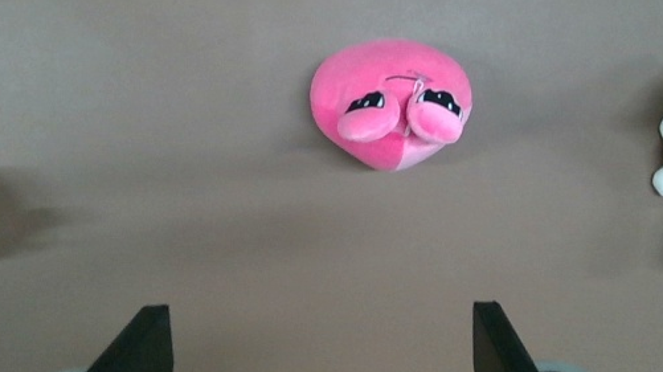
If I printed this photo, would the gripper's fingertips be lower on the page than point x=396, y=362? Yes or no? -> No.
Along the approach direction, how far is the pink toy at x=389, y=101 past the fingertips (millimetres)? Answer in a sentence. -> Counting only the direction the gripper points, the pink toy at x=389, y=101 is ahead of the jaw tips by 331 millimetres.
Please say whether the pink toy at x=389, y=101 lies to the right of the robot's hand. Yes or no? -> yes
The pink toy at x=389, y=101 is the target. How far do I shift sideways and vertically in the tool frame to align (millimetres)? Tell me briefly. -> Go 45 millimetres right and 43 millimetres up.
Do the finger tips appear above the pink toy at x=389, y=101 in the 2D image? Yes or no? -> No.
